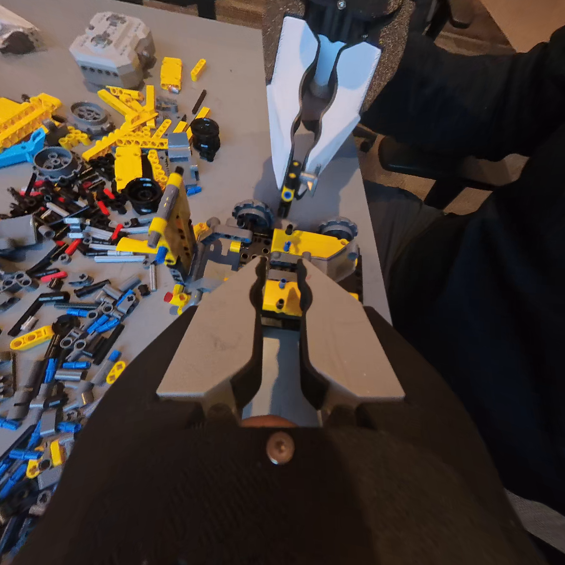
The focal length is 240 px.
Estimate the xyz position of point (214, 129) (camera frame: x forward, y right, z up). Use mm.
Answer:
(263, -75, 170)

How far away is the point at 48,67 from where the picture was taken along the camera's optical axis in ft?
0.934

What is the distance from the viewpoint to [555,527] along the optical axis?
0.766 meters

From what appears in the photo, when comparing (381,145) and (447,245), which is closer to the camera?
(447,245)

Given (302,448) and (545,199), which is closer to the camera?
(302,448)

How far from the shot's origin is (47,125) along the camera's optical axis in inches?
8.74

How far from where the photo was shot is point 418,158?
37.0 cm

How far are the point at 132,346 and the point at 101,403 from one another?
0.140 metres

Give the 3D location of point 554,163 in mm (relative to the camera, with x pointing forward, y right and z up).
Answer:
(197, 226, 99)

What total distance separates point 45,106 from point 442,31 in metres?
3.301

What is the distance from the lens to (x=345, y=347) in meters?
0.077

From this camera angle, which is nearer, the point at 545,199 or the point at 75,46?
the point at 545,199

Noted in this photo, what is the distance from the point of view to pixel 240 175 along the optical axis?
0.873ft

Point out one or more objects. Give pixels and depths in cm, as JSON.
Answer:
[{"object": "half-built vehicle", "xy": [308, 244], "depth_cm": 19.7}, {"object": "desk", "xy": [238, 55], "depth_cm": 35.7}, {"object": "upright yellow perforated panel", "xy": [179, 232], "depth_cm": 15.2}, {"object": "toothed wheel", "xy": [252, 212], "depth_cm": 20.6}, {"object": "small grey connector", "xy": [307, 180], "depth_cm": 14.9}]

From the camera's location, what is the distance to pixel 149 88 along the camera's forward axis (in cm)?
28.8

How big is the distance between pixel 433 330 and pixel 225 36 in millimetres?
516

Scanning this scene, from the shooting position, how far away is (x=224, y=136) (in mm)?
286
